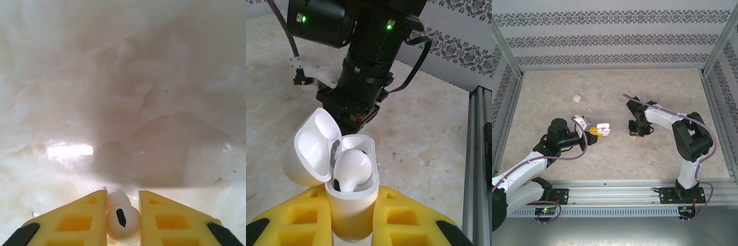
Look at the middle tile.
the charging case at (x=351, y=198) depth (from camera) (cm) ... 7.1
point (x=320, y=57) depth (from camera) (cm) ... 54.4
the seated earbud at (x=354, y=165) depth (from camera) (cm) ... 7.6
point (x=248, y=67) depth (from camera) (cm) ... 42.3
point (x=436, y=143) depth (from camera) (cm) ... 42.0
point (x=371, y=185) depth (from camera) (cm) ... 7.9
